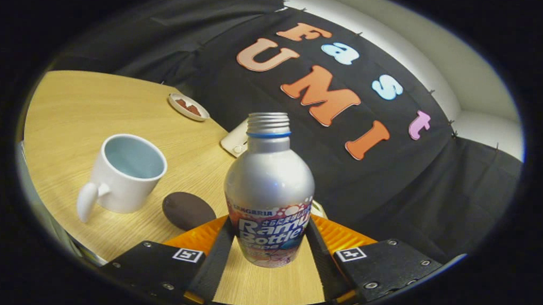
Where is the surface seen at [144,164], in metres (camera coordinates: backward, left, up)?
(-0.191, 0.178, -0.020)

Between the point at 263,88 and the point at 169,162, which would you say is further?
the point at 263,88

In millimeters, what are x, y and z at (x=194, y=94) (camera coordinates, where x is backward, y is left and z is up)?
(-947, 485, 425)

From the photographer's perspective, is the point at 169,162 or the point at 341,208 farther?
the point at 341,208

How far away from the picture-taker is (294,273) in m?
0.295

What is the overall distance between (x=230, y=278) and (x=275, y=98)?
0.903 m

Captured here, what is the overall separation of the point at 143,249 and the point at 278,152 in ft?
0.373

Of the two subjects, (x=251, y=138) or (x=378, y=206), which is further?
(x=378, y=206)

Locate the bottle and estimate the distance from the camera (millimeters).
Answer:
[269,193], 102 millimeters

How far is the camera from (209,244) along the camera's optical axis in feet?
0.302

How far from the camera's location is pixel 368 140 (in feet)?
2.738

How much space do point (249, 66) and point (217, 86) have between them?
0.237 meters

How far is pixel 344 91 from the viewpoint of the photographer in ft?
2.716

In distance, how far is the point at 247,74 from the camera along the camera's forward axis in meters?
0.893

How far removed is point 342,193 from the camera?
2.905ft

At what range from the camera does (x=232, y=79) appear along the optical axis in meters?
0.906

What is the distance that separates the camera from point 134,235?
13.7cm

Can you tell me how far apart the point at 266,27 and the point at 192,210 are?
1228mm

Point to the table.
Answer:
(74, 112)

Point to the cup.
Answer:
[131, 173]
